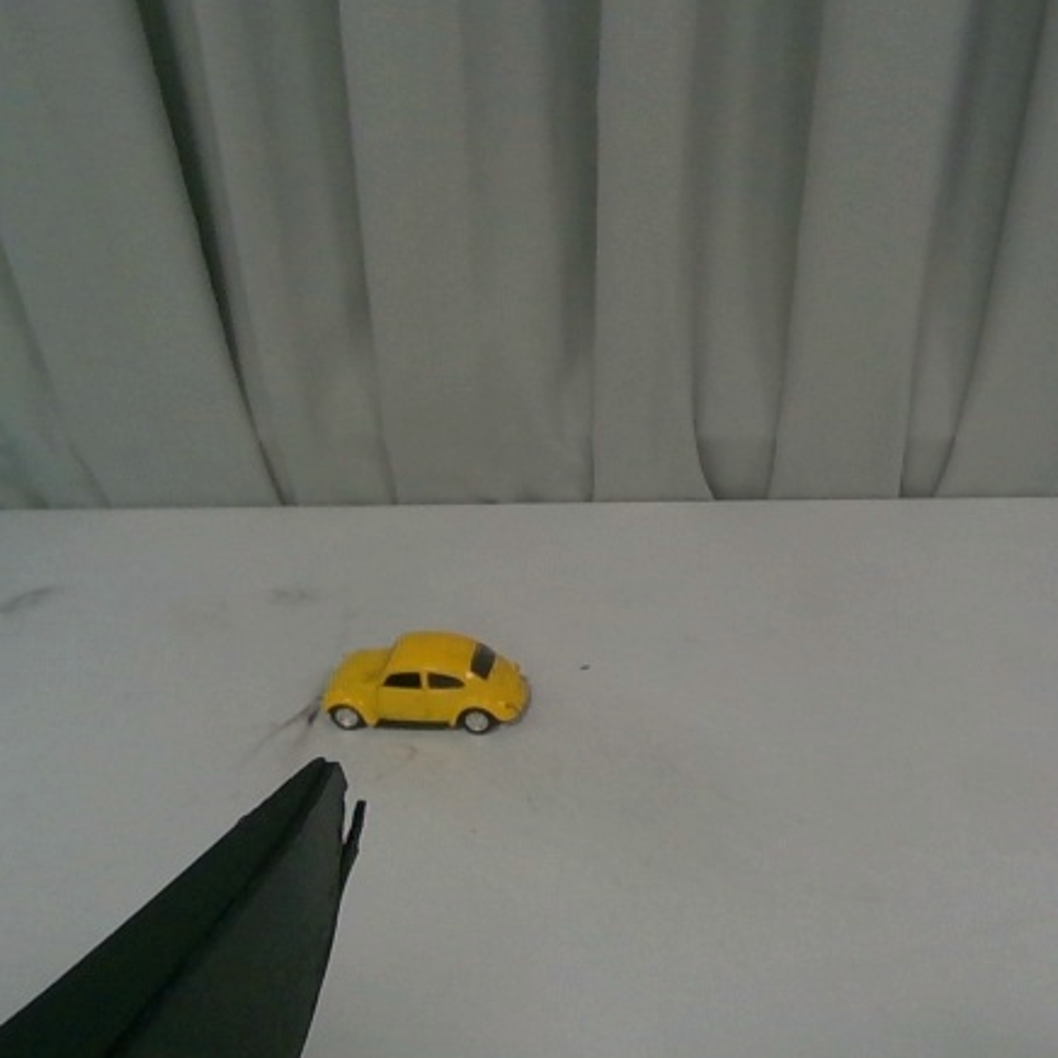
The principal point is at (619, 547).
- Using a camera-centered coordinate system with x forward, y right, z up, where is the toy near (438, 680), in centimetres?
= [45.9, -8.6, -6.3]
